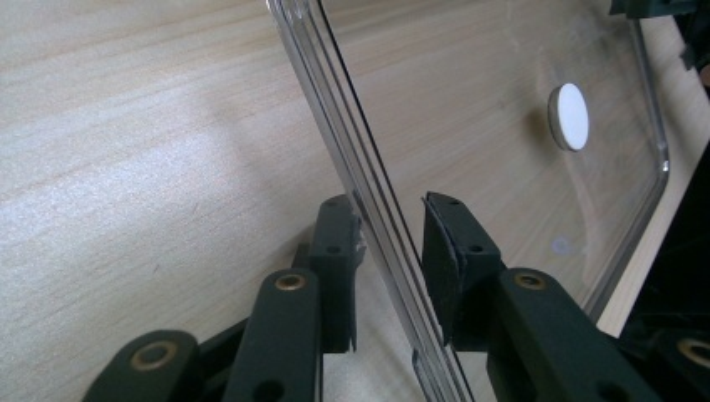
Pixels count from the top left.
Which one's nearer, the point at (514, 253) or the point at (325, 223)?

The point at (325, 223)

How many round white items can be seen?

There is one round white item.

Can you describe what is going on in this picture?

A dark gripper is positioned around the edge of a clear plastic, box-like object on a pale wood-grain surface. A small round white item is visible in the area of the clear plastic. Part of another dark device shows in the upper right corner.

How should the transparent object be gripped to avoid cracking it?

Gently, by its edge

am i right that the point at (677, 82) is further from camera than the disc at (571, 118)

Yep

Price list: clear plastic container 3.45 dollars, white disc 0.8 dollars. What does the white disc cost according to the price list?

0.8 dollars

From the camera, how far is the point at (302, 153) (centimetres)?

12.5 cm

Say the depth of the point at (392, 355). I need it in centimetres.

12.9 cm

